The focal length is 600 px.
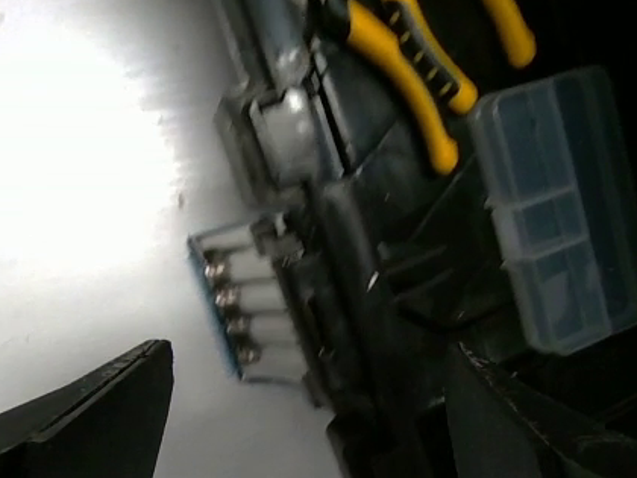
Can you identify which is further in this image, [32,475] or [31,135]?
[31,135]

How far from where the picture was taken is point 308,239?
159 millimetres

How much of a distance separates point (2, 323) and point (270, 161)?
15.1 centimetres

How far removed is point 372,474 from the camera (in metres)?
0.162

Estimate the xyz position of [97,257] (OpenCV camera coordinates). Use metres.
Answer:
(-0.090, 0.008, 0.244)

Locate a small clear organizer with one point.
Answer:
(566,210)

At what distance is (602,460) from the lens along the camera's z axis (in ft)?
0.237

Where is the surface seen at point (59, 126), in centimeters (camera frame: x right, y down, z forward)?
(-10.3, -4.4, 24.1)

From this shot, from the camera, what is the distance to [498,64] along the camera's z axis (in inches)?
11.00

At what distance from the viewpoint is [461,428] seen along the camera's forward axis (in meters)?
0.125

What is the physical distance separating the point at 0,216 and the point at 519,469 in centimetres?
21.8

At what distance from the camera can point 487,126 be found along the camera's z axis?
26.4 centimetres

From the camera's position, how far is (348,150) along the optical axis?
0.271 m

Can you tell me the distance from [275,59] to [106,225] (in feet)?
0.416

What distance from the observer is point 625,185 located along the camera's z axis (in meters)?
0.272

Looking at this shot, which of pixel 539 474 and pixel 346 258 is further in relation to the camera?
pixel 346 258

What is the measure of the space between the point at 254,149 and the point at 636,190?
0.202 m
